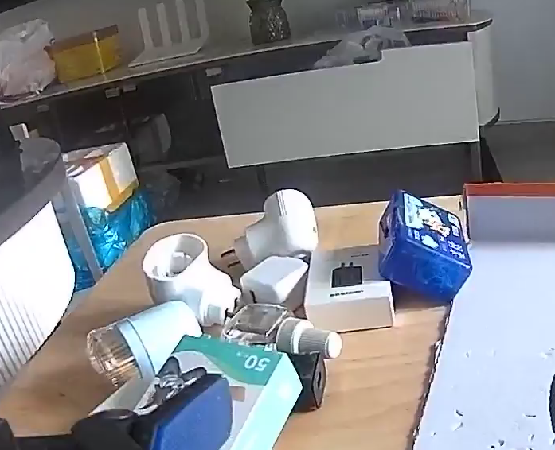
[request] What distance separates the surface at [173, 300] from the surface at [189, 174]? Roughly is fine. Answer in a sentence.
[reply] The surface at [189, 174] lies at a distance from the surface at [173, 300] of about 1.4 m.
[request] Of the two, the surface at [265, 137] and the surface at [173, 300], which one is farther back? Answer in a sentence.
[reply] In terms of distance to the camera, between the surface at [265, 137] and the surface at [173, 300] the larger belongs to the surface at [265, 137].
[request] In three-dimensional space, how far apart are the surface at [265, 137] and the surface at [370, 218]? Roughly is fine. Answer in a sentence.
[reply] The actual distance between the surface at [265, 137] and the surface at [370, 218] is close to 0.8 m.
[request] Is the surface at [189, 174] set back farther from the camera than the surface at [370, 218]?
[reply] Yep
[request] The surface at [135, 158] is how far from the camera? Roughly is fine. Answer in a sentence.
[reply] From where the picture was taken, the surface at [135, 158] is about 1.5 m away.
